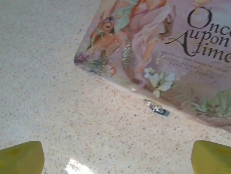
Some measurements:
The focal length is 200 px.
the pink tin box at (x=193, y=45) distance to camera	0.219 m
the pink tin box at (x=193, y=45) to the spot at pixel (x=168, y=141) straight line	0.145 m
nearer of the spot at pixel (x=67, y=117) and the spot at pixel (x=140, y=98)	the spot at pixel (x=140, y=98)
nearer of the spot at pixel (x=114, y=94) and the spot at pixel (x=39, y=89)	the spot at pixel (x=114, y=94)
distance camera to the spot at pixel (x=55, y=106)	0.369 m
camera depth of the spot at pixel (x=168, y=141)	0.290 m
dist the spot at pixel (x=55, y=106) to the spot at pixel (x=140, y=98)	0.195 m
